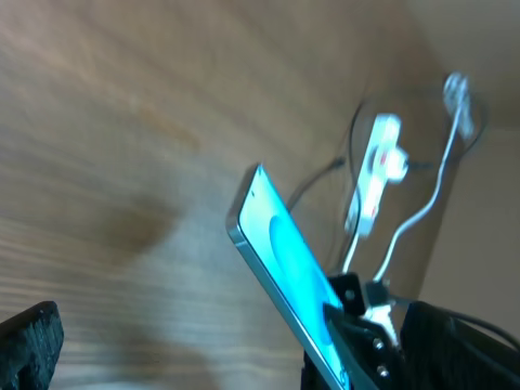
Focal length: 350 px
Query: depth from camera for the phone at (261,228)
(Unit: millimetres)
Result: Maybe 187 millimetres.
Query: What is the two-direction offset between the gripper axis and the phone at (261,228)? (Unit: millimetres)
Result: Move 15 millimetres right and 25 millimetres down.
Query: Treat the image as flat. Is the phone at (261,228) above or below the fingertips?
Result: In the image, the phone at (261,228) is above the fingertips.
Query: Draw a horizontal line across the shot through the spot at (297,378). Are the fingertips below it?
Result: No.
